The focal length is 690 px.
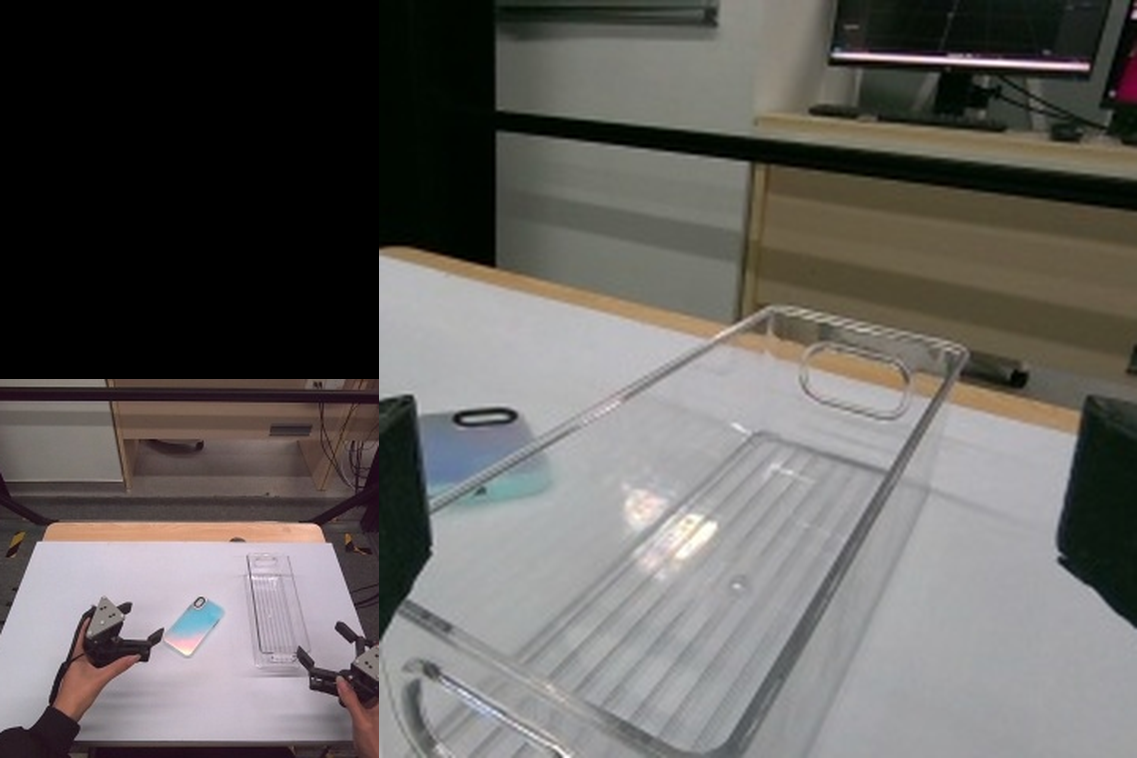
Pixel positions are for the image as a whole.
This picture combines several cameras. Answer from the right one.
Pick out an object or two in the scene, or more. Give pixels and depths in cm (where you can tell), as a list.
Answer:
- tray [724,554]: 27.6 cm
- cabinet [1027,266]: 135.1 cm
- phone [491,459]

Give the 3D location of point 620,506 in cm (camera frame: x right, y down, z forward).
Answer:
(-5.3, 4.9, 25.6)

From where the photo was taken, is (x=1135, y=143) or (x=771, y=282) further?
(x=771, y=282)

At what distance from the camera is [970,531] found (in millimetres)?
314

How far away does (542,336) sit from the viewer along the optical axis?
0.48m

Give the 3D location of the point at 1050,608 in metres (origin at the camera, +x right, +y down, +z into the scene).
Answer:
(0.109, 0.087, 0.272)

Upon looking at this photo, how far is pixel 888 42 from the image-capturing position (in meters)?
1.65

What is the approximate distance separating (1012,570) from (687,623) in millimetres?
139

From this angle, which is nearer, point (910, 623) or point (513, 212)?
point (910, 623)

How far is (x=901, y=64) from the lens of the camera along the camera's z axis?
5.436 ft

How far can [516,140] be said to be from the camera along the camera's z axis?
1710 mm

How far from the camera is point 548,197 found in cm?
172.6

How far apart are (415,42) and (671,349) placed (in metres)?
1.29

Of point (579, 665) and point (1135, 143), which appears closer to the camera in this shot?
point (579, 665)

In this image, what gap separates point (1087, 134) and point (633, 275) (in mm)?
1038

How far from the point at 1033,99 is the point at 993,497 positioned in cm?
183.7

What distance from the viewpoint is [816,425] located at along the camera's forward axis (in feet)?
1.17

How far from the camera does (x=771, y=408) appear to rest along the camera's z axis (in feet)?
1.20
